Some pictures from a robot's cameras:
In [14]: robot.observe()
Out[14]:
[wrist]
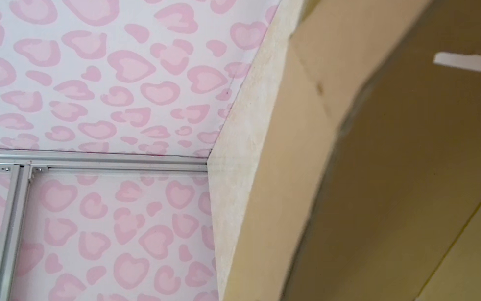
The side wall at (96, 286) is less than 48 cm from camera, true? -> No
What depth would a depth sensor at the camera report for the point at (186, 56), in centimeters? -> 56.2 cm
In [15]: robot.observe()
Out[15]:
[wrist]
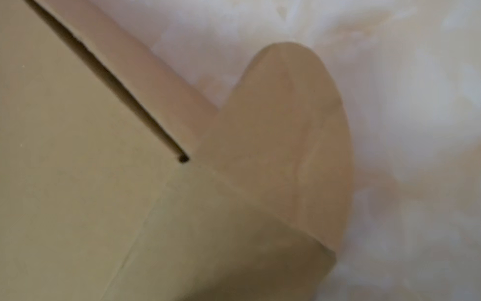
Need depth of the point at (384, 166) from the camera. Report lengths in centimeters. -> 11.5 cm
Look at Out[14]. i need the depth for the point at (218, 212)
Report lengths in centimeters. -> 69.3 cm
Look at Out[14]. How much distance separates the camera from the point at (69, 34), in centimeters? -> 50.5 cm
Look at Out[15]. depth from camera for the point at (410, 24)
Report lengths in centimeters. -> 11.3 cm
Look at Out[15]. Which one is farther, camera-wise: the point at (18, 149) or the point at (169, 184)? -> The point at (18, 149)
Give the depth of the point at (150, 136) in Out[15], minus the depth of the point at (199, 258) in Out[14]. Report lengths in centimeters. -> -68.5 cm
